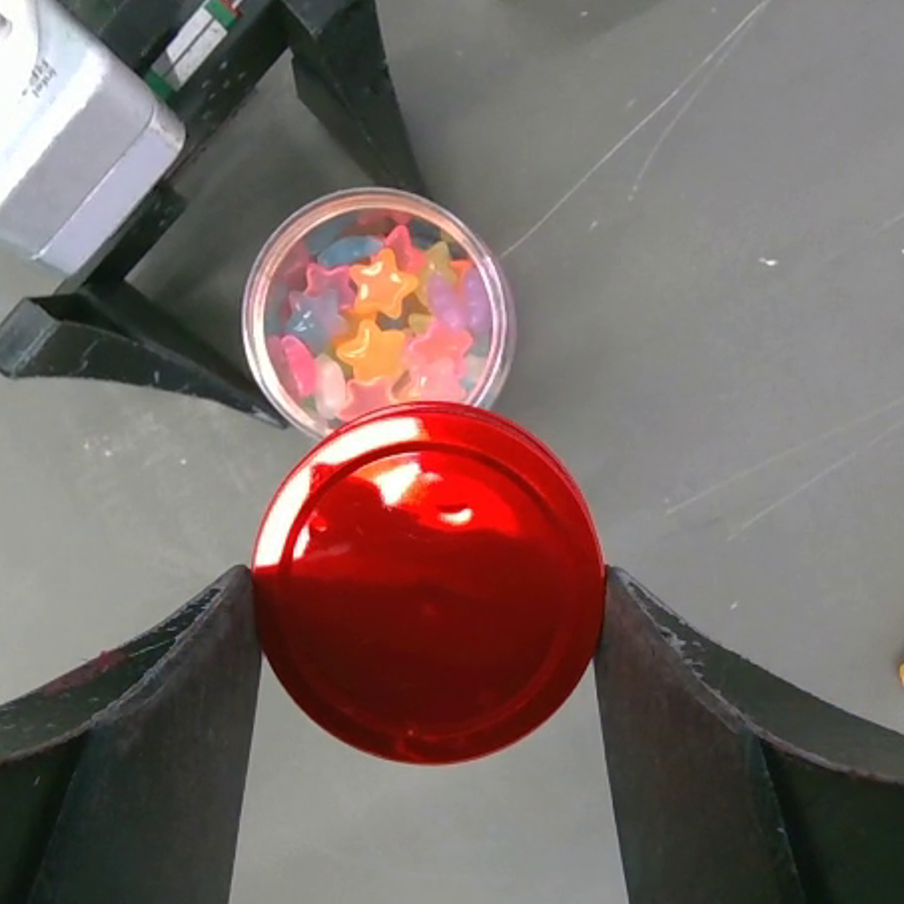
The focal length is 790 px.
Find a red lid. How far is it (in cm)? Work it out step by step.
Location: (428, 561)
Edges: (429, 404), (429, 763)
Apparent size = 763 − 404 = 359 px
Real size ≈ 6.4 cm
Depth = focal length × real size / apparent size = 790 × 6.4 / 359 = 14.1 cm
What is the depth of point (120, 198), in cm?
15.2
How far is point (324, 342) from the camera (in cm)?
25.6
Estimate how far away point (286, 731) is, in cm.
32.9
